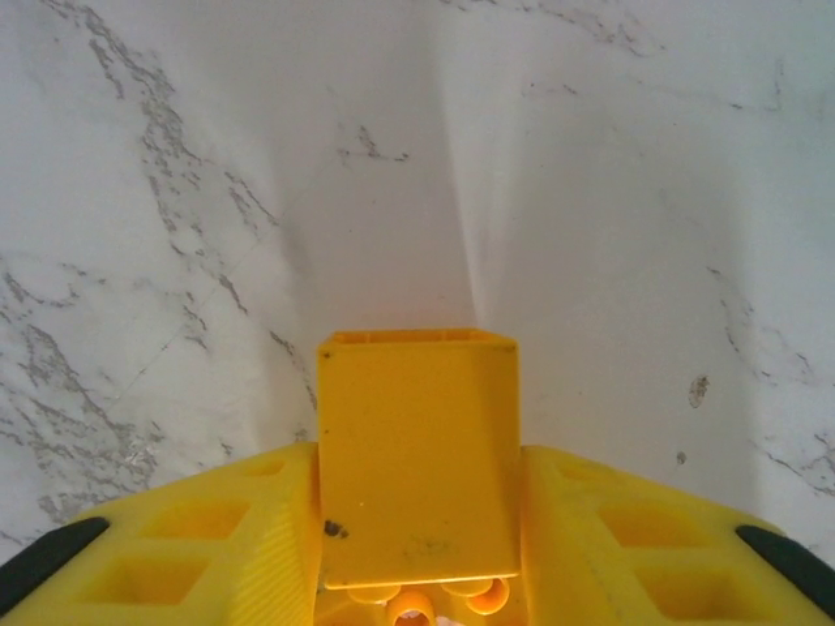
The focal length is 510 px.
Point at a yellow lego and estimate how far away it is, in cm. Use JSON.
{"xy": [418, 432], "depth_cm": 8.2}
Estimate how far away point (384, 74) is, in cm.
10.9
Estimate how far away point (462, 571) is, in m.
0.082
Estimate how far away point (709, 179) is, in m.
0.116
